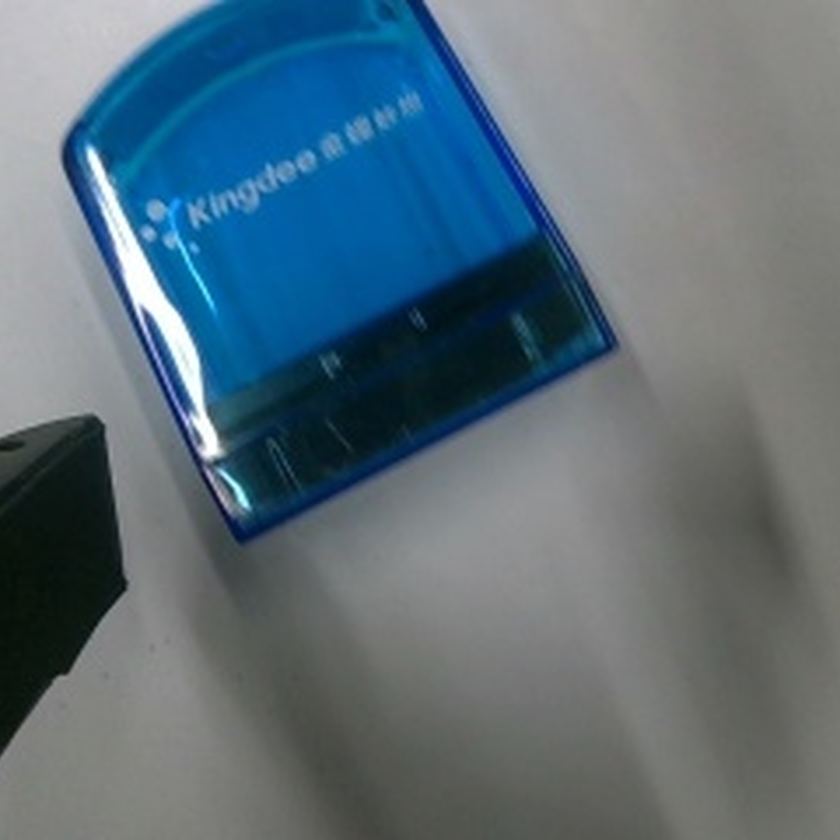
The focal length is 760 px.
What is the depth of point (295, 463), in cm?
9.3
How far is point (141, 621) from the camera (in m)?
0.112
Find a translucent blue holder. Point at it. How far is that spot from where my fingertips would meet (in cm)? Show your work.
Where the fingertips would meet: at (485, 464), depth ≈ 11.2 cm
Translucent blue holder: at (351, 285), depth ≈ 9.2 cm
Ahead = object depth - fingertip depth = 9.2 - 11.2 = -2.0 cm
Right of the fingertips ≈ -1.8 cm
Down from the fingertips ≈ -2.3 cm
Straight-line distance = sqrt(ahead^2 + right^2 + down^2) = sqrt((-2.0)^2 + (-1.8)^2 + (-2.3)^2) = 3.5 cm
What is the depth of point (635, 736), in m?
0.111
